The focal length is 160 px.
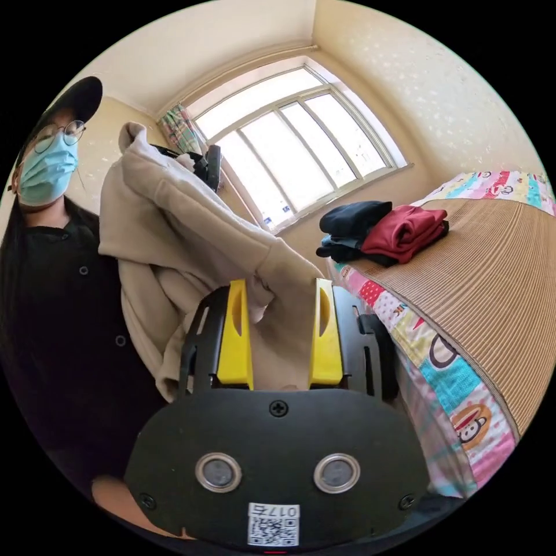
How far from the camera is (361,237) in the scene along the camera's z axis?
2.354 feet
